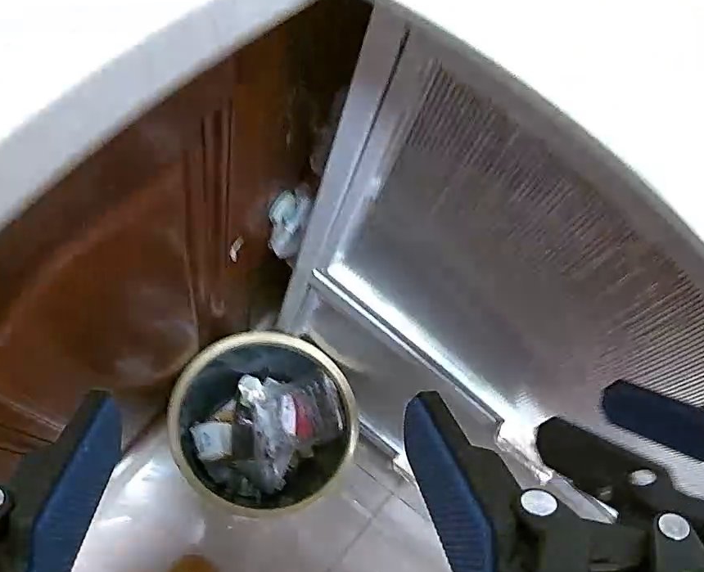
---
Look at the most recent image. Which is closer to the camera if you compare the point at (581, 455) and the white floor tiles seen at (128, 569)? The point at (581, 455).
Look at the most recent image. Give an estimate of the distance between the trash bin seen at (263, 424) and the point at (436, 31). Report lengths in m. 0.600 m.
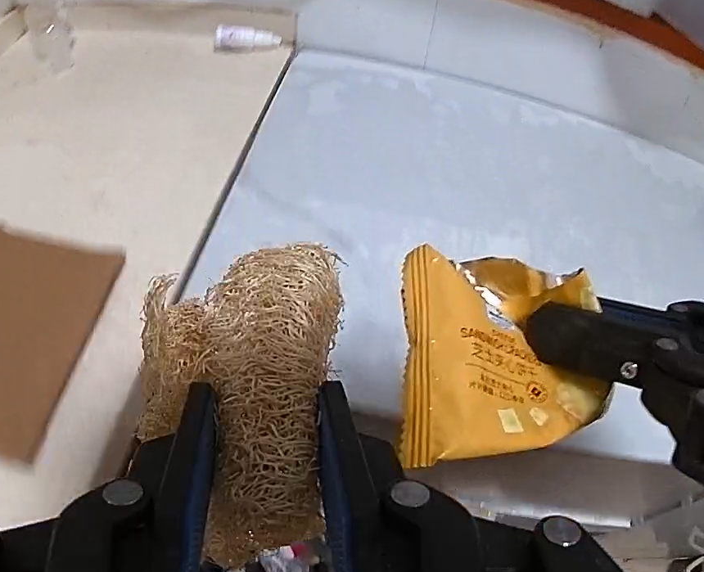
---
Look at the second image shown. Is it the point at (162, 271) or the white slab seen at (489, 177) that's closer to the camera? The point at (162, 271).
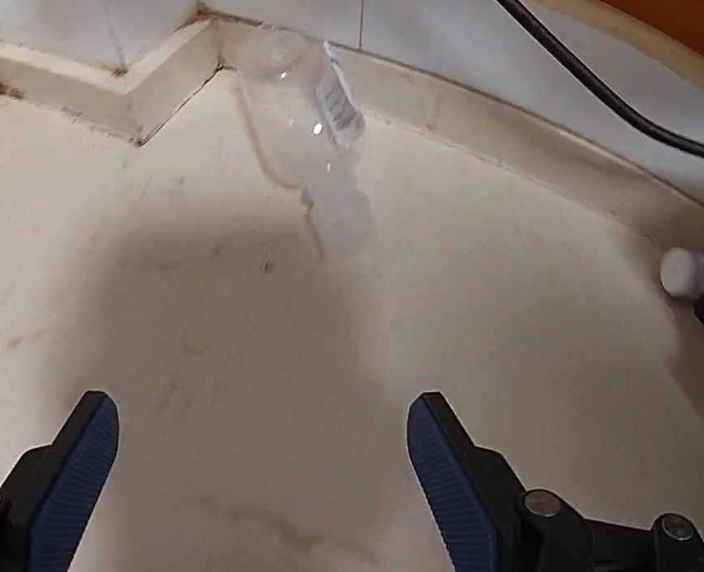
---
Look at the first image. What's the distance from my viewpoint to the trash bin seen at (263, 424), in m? 0.689 m.
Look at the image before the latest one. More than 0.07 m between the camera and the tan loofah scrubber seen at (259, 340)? Yes.
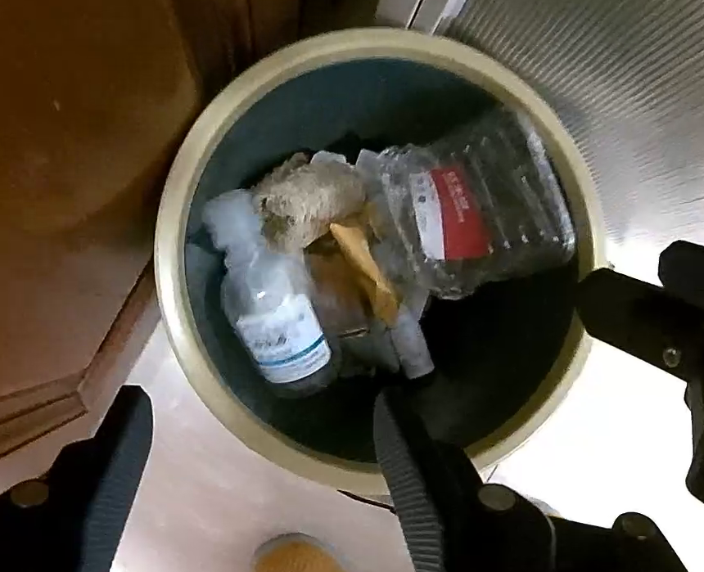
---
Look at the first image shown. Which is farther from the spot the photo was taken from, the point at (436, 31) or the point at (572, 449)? The point at (436, 31).
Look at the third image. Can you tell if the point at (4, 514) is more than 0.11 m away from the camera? No.
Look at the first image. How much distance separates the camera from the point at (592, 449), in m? 0.138 m.
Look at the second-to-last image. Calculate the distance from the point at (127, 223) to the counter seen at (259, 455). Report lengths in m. 0.139 m.
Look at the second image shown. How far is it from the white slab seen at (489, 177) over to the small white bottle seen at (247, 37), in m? 0.299 m.
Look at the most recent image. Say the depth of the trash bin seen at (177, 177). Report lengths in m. 0.236 m.
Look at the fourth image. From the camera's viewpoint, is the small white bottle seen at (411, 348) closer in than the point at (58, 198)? No.
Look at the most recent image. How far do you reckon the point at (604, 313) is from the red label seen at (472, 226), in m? 0.207 m.
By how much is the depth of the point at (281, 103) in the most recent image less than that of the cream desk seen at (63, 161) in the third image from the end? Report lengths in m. 0.110 m.
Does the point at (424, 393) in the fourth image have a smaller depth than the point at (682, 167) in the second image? Yes.
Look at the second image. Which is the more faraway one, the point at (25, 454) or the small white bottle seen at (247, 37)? The small white bottle seen at (247, 37).
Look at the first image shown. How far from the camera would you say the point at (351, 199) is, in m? 0.378 m.
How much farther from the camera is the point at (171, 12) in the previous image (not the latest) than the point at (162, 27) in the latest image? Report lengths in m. 0.089 m.
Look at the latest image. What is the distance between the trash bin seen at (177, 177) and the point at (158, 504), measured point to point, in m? 0.375 m.
